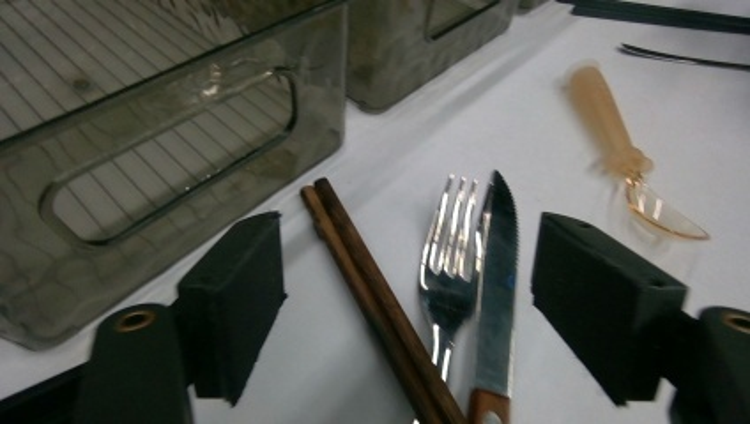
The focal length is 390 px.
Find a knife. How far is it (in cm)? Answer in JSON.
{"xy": [490, 391], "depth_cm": 12.9}
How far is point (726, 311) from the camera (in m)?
0.064
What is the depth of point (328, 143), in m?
0.185
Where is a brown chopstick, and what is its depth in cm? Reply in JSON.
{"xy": [428, 393], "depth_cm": 12.4}
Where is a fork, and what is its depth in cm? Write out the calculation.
Pixel: (448, 274)
Endpoints: (419, 275), (477, 281)
Span in the image = √((477 − 419)² + (281 − 275)²) = 58 px
Physical span ≈ 2.4 cm
Distance from the camera = focal length × physical span / span in the image = 390 × 2.4 / 58 = 16.1 cm
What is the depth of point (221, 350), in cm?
6.7
